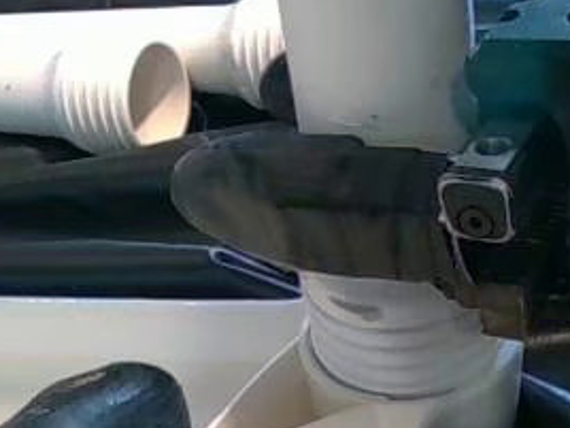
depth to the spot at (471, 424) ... 19.6 cm
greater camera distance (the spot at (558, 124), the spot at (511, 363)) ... The spot at (511, 363)
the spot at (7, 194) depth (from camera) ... 34.2 cm
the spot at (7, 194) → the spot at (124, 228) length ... 4.9 cm
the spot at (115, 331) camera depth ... 24.2 cm
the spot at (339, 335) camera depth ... 19.1 cm
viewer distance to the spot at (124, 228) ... 32.9 cm
